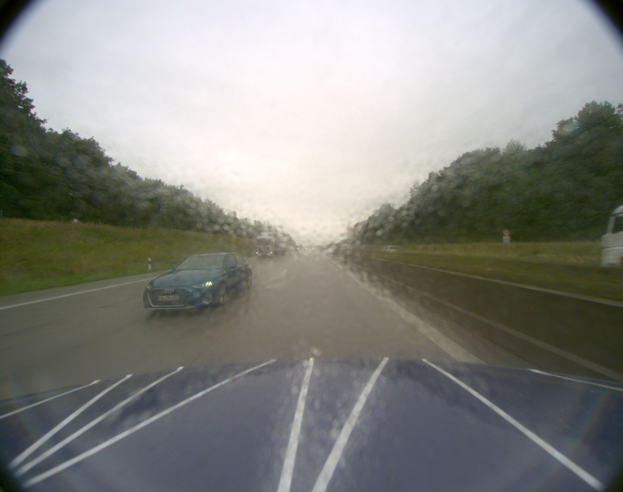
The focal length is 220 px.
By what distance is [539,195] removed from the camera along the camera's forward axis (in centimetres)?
3918

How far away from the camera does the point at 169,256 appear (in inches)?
975

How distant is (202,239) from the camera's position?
42.8 m

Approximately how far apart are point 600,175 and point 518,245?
872 inches

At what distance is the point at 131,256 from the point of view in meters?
20.5

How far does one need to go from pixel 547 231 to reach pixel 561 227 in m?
1.75

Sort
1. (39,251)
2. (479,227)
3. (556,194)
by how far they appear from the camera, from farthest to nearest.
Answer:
(479,227)
(556,194)
(39,251)

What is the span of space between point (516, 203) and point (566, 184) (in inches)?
302

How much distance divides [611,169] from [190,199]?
87.1 m

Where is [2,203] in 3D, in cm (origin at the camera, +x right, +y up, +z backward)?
(-3091, 450, -2181)

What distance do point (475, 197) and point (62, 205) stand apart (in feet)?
251

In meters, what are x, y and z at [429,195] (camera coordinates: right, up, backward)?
(39.80, 18.05, -74.48)

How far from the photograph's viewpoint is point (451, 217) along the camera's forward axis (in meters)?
66.1

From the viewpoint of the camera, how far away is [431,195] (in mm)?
77685

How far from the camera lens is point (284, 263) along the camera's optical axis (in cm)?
2147

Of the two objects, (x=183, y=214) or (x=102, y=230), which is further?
(x=183, y=214)

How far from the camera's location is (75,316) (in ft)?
19.6

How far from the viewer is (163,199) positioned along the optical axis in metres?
54.8

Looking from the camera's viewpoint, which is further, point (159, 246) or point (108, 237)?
point (159, 246)

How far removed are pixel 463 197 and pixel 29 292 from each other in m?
69.9

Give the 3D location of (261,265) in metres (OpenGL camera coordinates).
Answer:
(-4.83, -1.59, -20.77)

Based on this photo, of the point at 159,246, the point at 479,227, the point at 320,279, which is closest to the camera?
the point at 320,279

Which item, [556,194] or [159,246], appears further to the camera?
[556,194]
